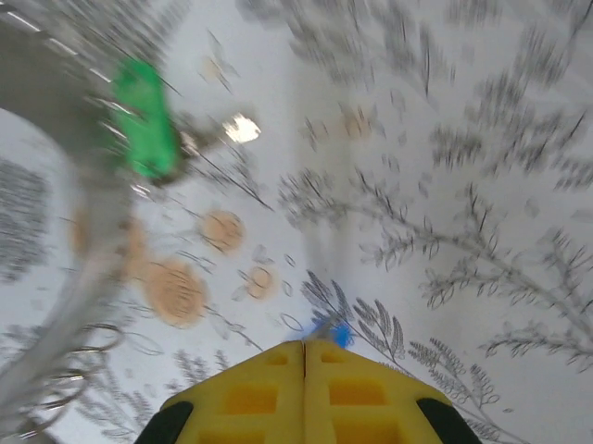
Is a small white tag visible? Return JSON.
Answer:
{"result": false}
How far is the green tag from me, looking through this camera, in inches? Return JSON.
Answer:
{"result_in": 6.0}
